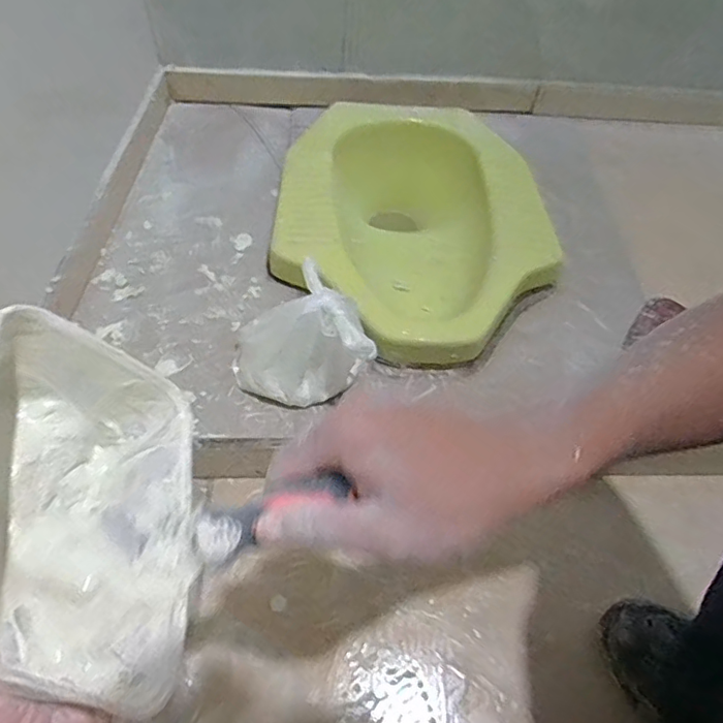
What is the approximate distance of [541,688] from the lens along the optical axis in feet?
1.932

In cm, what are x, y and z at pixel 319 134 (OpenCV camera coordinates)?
(-6.1, -32.7, 83.1)

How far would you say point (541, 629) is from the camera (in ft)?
2.017

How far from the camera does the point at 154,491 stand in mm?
327

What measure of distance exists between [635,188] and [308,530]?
901 millimetres

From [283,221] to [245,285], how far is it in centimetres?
9.7

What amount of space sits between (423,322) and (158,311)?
1.049 ft

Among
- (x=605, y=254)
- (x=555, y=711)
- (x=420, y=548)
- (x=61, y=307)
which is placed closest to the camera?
(x=420, y=548)

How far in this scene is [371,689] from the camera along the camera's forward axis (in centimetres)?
56.4

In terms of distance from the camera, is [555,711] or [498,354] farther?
[498,354]

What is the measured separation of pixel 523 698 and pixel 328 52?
35.83 inches

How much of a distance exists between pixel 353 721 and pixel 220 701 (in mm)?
128

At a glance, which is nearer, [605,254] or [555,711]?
[555,711]

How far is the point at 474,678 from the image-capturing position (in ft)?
1.909

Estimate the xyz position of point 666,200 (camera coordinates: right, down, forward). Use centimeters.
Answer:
(49.4, -26.1, 94.8)

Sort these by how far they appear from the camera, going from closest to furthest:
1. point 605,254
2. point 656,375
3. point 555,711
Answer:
point 656,375 < point 555,711 < point 605,254

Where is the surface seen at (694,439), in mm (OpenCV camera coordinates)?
(179, 42, 317)

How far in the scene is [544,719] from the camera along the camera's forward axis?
0.574 metres

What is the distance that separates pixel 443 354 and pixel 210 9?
2.146 ft

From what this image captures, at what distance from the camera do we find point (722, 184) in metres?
0.923

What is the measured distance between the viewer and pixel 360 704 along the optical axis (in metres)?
0.559

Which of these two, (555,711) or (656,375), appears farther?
(555,711)

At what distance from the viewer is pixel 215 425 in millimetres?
621
